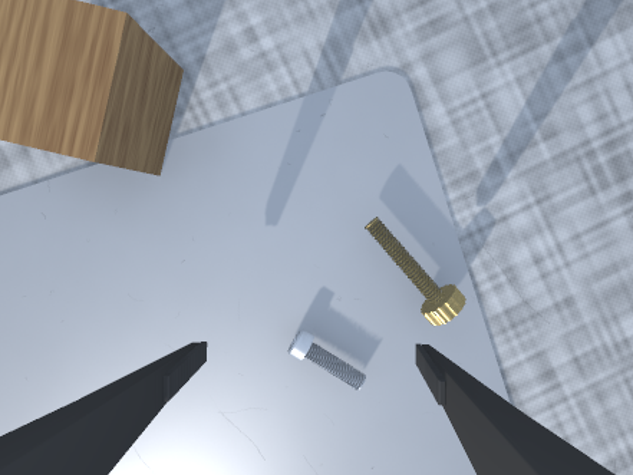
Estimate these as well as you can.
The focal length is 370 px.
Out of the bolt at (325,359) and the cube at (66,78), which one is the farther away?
That would be the bolt.
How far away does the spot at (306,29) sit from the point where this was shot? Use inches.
6.6 inches from the camera.
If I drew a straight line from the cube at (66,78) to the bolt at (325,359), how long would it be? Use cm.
approx 14.3 centimeters
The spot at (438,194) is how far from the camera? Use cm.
17.1 centimeters, roughly.
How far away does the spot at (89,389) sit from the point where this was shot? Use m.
About 0.181 meters.
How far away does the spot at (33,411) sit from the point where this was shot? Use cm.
The depth is 18.2 centimeters.
